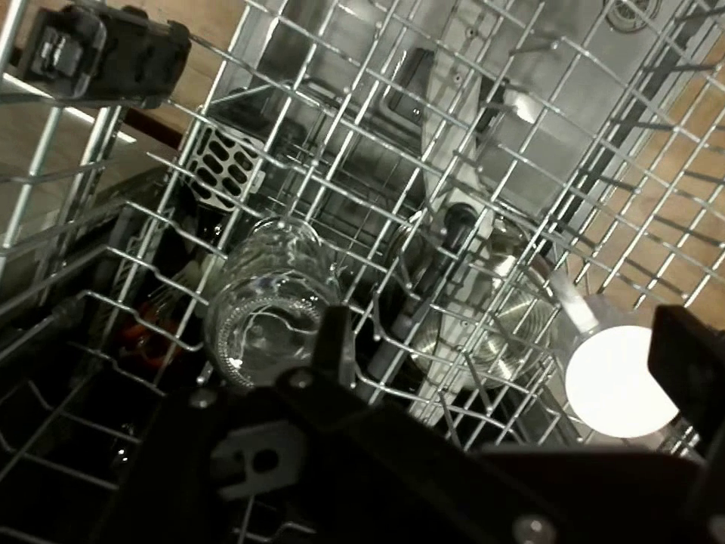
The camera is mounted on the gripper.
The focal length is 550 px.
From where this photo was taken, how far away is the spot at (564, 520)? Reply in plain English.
That's 2.8 in.
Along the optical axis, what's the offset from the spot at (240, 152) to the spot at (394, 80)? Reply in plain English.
Depth difference is -7.0 in.
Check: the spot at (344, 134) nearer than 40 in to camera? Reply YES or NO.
YES
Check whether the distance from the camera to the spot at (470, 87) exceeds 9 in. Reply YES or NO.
YES
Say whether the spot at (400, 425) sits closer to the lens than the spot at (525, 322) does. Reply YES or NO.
YES
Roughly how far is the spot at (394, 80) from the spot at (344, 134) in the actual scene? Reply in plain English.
Around 2.2 in, point to point.
